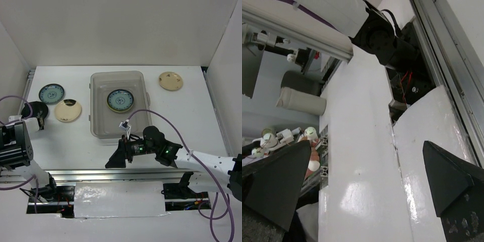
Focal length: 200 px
The surface at (481,24) has a depth from the camera of 0.298 metres.
The metal rail at (470,96) has a depth from the camera of 0.294 metres.
The surface at (449,125) has a depth from the camera of 0.301 metres.
The surface at (328,179) has a depth from the camera of 0.689 metres.
The surface at (356,104) has a depth from the camera of 0.622 metres.
The surface at (245,123) has a depth from the camera of 1.999 metres.
